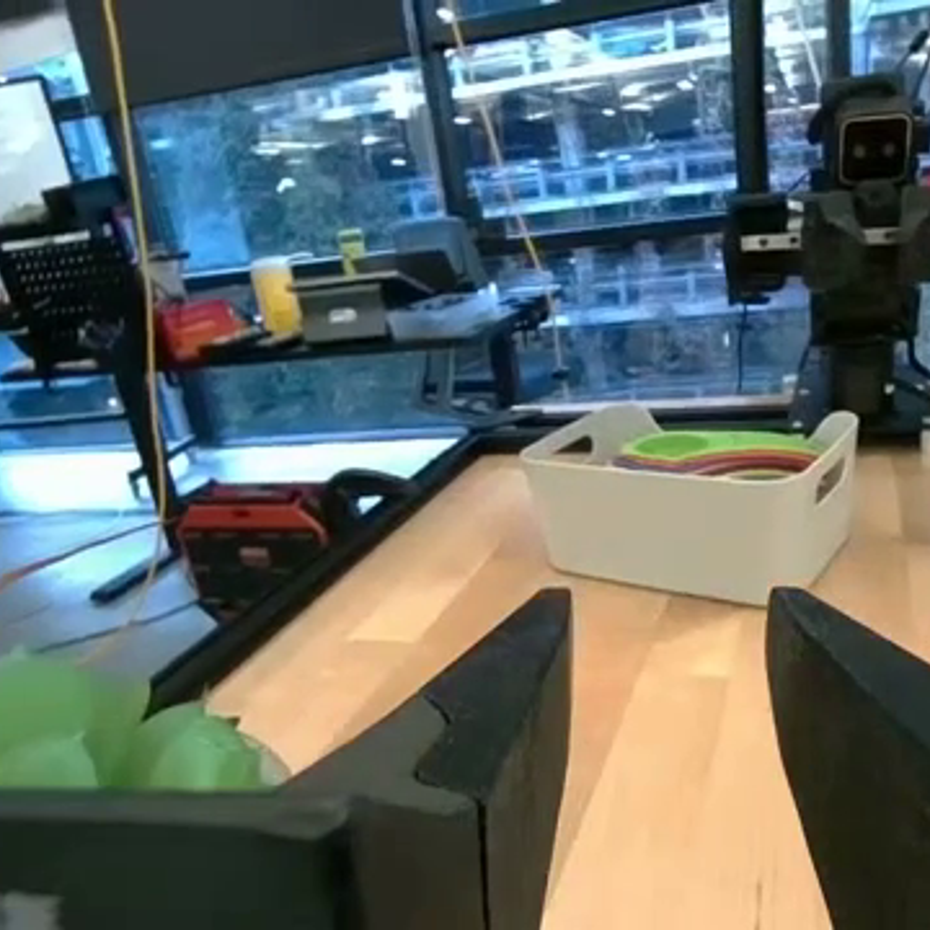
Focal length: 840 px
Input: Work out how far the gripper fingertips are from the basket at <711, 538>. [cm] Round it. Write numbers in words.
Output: Thirty-eight centimetres
